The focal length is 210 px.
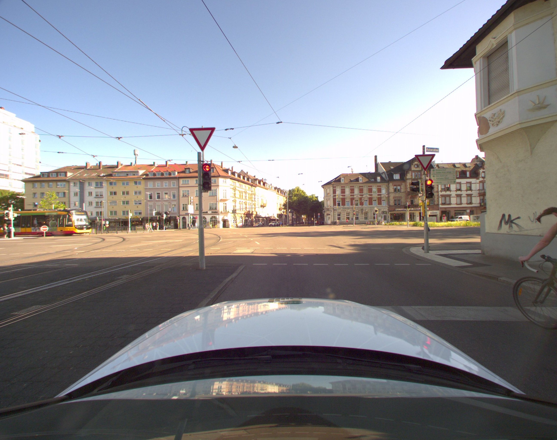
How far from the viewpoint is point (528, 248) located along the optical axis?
284 cm

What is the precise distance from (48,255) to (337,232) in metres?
21.1

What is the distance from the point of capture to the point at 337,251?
9.45m

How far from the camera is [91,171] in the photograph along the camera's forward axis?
62140 millimetres

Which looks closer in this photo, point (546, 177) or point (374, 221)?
point (546, 177)

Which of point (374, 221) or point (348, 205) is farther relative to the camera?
point (348, 205)

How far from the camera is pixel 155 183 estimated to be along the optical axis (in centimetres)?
5851

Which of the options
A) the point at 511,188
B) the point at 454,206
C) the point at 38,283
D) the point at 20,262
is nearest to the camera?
the point at 38,283

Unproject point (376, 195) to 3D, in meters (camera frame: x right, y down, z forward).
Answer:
(25.98, -6.40, 57.29)

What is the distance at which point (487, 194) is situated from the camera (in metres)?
7.49

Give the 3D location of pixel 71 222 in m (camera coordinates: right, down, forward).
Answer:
(-26.84, 0.52, 26.49)

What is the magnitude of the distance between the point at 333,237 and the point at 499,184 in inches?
394

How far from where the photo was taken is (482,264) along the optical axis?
6451mm

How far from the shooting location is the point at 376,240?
13.8m

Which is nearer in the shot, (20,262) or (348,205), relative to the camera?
(20,262)

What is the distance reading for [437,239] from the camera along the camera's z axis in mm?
14133

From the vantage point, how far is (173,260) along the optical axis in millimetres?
7830

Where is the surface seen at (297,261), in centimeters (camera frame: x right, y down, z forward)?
(55, 151, 742)

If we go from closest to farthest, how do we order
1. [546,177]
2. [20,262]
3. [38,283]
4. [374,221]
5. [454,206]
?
[38,283] < [546,177] < [20,262] < [374,221] < [454,206]

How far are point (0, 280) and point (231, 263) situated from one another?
19.3 ft

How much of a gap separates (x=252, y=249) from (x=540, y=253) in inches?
346

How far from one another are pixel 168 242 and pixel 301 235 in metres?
10.5

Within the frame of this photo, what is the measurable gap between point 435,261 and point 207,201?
57431 mm
